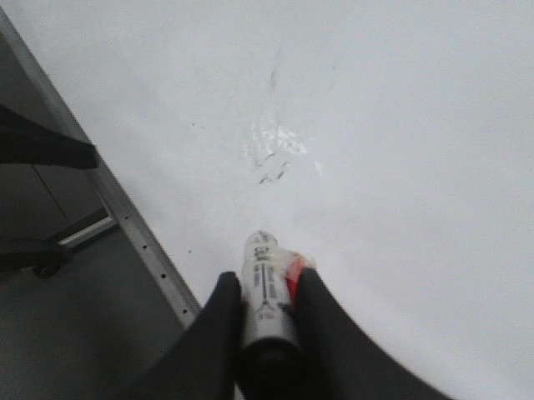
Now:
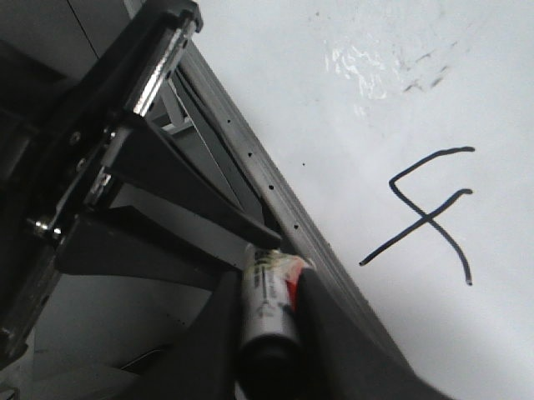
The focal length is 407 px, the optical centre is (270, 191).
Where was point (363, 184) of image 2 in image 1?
[236, 265]
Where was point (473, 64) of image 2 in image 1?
[303, 160]
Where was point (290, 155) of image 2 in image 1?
[179, 244]
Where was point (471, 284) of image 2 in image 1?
hidden
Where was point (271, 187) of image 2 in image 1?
[163, 276]
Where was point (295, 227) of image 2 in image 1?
[184, 311]
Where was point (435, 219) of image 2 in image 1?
hidden
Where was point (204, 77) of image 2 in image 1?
[106, 179]
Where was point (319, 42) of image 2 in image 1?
[195, 147]
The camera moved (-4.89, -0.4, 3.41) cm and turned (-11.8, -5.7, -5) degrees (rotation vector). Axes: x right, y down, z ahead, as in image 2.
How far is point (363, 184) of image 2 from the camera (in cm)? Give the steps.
Same point in image 1: (236, 265)
Lens distortion: small
Without the rotation = (236, 265) rotated by (11.8, 5.7, 5) degrees = (274, 179)
Parallax in x = 274 - 363 = -89 px
Pixels from centre = 274 - 270 = 4 px
Depth = (focal length * move right - pixels from centre * move ahead) / parallax = (407 * (-4.89) - 4 * 3.41) / (-89) = (-1990.23 - 13.64) / (-89) = -2003.87 / (-89) = 22.5 cm
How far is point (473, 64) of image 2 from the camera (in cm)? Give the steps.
Same point in image 1: (303, 160)
Lens distortion: small
Without the rotation = (303, 160) rotated by (11.8, 5.7, 5) degrees = (353, 77)
Parallax in x = 353 - 473 = -120 px
Pixels from centre = 353 - 270 = 83 px
Depth = (focal length * move right - pixels from centre * move ahead) / parallax = (407 * (-4.89) - 83 * 3.41) / (-120) = (-1990.23 - 283.03) / (-120) = -2273.26 / (-120) = 18.9 cm
